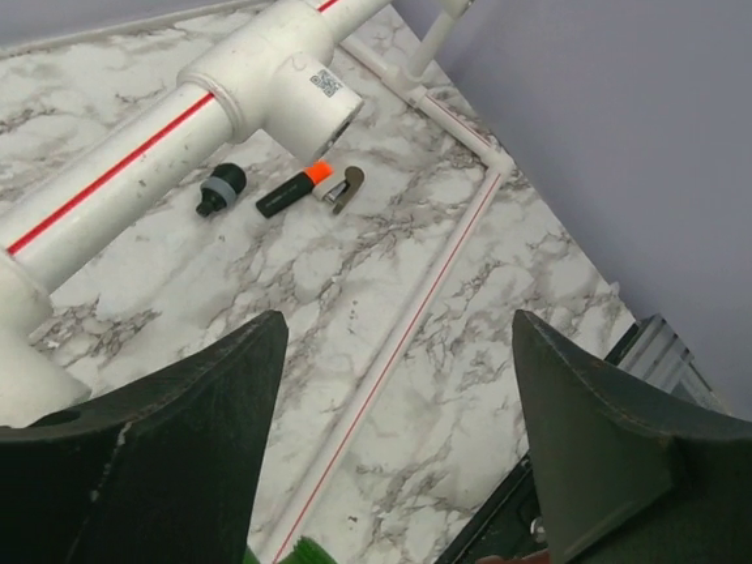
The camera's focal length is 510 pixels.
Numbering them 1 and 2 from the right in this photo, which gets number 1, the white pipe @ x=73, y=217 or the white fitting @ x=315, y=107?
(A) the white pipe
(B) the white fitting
B
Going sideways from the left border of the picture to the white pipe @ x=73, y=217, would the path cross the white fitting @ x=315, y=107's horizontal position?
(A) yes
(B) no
B
